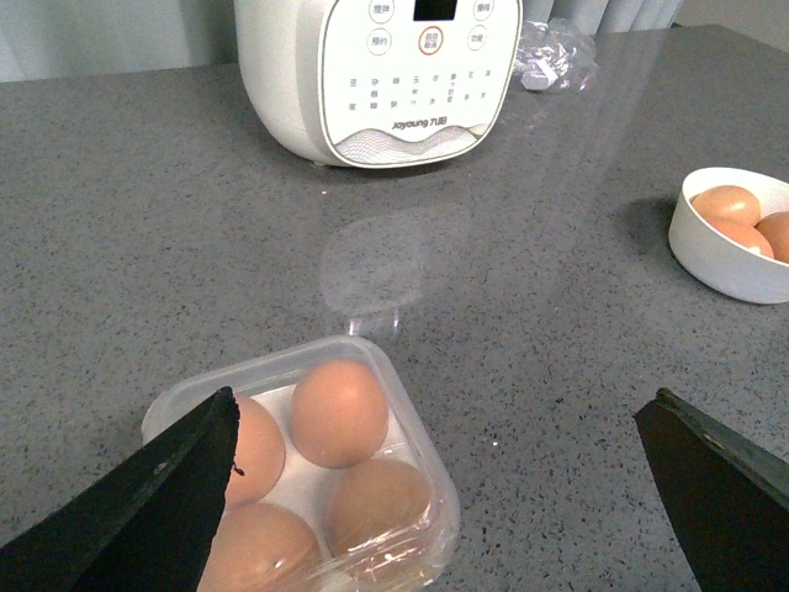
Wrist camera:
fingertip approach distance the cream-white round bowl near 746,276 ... 21.5 centimetres
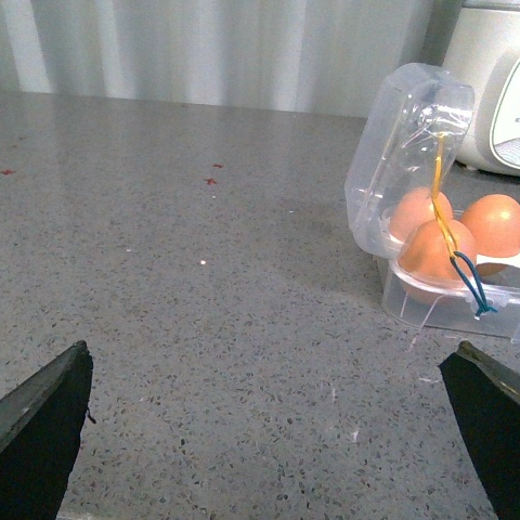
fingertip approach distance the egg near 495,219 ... 17.9 centimetres
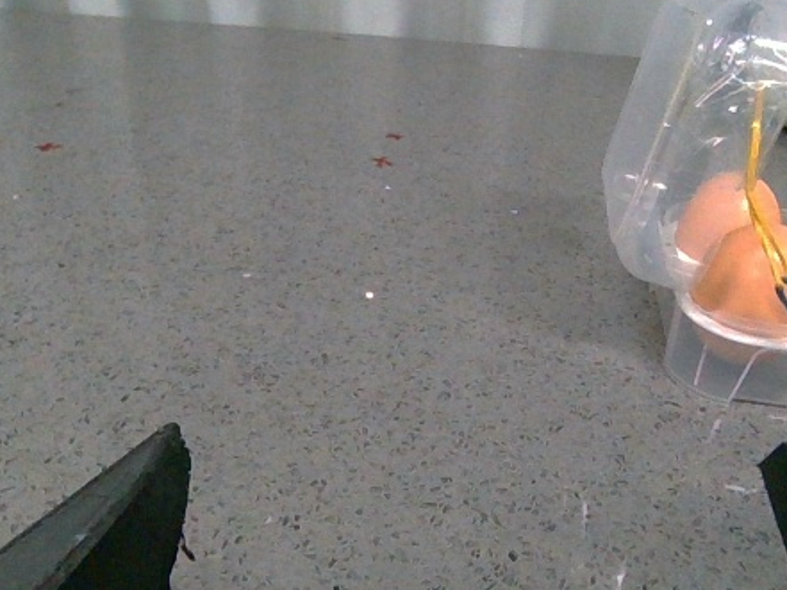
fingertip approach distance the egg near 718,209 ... 17.5 centimetres
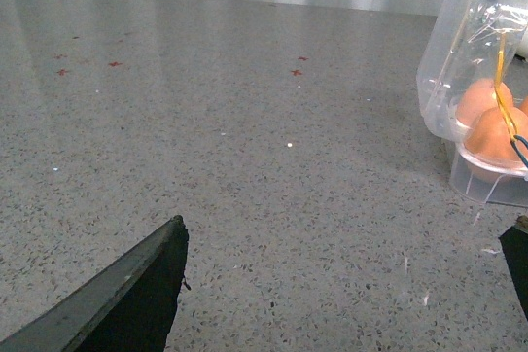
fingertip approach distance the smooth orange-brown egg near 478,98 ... 17.1 centimetres
